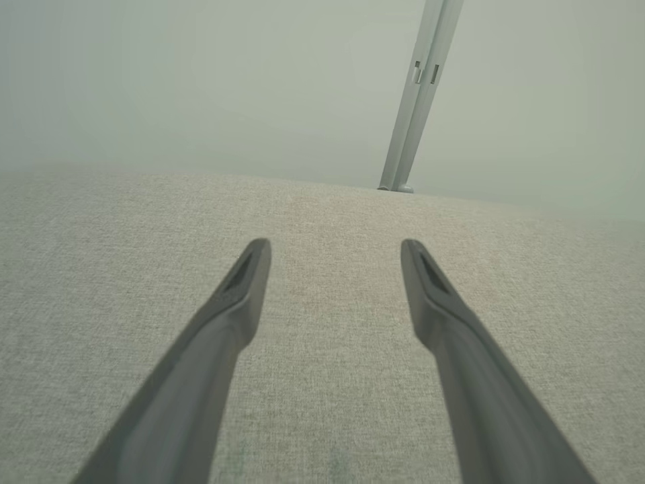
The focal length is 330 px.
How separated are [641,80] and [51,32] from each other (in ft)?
3.76

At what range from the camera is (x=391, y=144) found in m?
0.69

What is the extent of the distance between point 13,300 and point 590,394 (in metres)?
0.38

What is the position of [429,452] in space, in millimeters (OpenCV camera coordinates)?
(55, 108, 169)

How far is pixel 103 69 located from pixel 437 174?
70.6cm

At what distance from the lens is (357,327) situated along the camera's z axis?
22.3 cm

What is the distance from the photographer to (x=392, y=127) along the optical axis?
66.9 centimetres

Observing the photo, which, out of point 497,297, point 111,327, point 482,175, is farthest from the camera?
point 482,175

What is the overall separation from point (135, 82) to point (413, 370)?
0.68 meters

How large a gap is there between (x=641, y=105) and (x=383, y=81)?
0.58 m

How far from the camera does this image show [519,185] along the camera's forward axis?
77.4cm

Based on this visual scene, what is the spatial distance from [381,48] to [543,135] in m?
0.42

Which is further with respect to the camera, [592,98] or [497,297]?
[592,98]

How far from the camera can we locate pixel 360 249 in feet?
0.97

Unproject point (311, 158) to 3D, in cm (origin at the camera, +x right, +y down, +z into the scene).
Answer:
(-2.3, -17.9, 70.0)

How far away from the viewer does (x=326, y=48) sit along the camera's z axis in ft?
1.90

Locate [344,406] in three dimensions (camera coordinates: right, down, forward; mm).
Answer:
(12, 90, 181)

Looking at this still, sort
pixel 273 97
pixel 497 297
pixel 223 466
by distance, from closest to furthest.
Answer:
pixel 223 466 < pixel 497 297 < pixel 273 97

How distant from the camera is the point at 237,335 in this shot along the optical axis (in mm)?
81

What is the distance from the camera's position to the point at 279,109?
25.12 inches

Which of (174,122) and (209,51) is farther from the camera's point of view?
(174,122)

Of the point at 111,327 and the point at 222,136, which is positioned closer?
the point at 111,327

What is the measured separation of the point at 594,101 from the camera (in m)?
0.67
